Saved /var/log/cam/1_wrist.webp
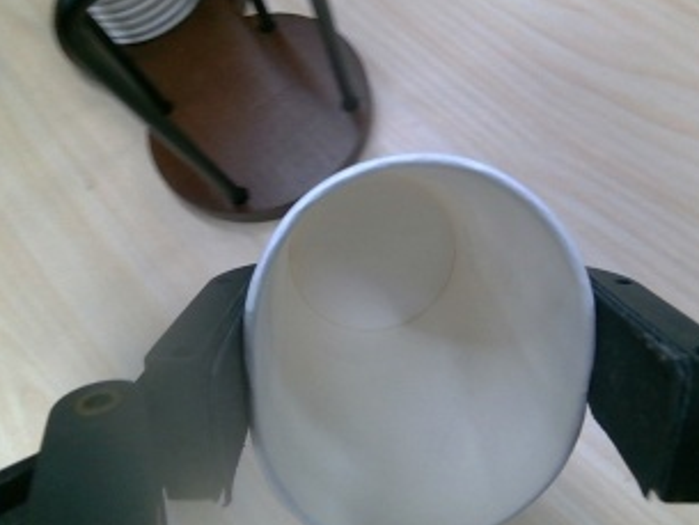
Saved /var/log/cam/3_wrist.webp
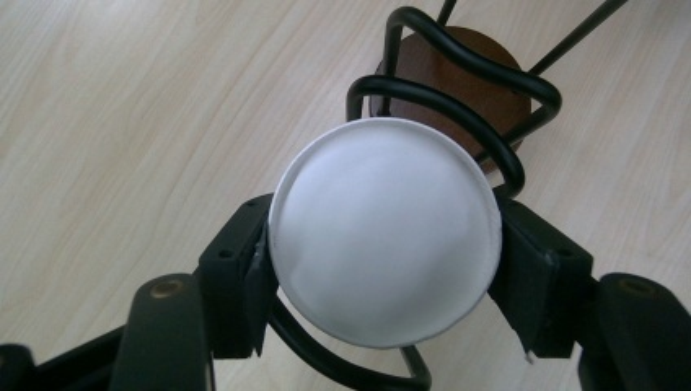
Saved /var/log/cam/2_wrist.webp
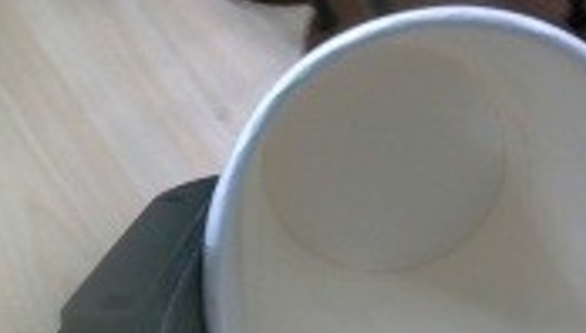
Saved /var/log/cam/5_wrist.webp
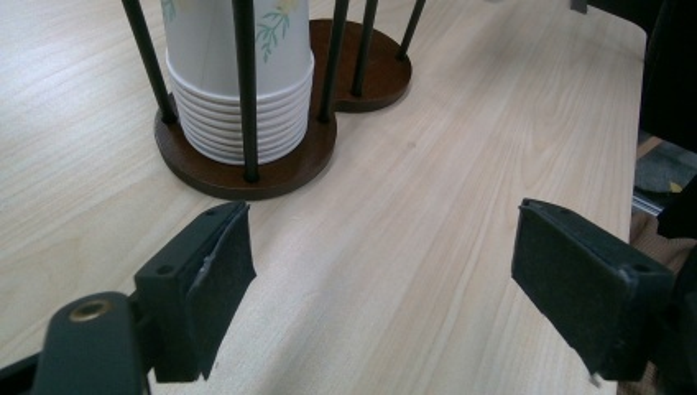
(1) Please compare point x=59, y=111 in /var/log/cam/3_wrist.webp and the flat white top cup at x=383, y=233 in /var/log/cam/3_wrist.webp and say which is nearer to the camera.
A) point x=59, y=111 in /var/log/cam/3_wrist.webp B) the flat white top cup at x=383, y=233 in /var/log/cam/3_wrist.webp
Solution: B
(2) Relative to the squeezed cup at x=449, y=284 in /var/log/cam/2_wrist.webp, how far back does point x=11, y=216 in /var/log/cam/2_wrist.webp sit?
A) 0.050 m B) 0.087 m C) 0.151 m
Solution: C
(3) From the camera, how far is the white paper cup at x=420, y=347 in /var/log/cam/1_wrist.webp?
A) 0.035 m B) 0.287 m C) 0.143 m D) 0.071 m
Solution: C
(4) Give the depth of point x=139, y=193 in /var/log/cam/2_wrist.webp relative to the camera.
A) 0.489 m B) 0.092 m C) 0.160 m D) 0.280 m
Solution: D
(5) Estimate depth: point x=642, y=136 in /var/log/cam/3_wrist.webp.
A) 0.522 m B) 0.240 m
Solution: B
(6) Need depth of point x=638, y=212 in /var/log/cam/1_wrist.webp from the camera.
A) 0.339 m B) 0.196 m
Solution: B
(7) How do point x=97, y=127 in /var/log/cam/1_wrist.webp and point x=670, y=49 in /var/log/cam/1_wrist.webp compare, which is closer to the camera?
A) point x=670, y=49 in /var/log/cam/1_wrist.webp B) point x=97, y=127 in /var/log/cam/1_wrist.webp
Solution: A
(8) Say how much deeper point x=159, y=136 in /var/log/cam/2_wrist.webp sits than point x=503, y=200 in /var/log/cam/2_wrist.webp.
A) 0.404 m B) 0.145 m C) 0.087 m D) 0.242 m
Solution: B
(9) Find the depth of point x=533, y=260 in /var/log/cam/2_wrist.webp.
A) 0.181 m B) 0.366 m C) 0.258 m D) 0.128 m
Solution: D
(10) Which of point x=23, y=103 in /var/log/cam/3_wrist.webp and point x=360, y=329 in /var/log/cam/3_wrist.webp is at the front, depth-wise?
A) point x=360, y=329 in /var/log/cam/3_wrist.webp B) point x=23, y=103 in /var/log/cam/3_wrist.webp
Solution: A
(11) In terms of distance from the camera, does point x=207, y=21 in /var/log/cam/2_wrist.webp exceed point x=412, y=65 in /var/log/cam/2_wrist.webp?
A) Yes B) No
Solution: A
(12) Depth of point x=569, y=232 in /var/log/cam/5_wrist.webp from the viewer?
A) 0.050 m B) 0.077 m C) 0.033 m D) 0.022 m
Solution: B
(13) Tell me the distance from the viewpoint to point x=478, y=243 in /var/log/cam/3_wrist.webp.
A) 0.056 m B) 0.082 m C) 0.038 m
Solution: B
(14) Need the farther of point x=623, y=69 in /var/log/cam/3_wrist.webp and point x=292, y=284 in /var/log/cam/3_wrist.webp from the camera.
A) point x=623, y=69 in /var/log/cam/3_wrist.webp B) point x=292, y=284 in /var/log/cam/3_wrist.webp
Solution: A
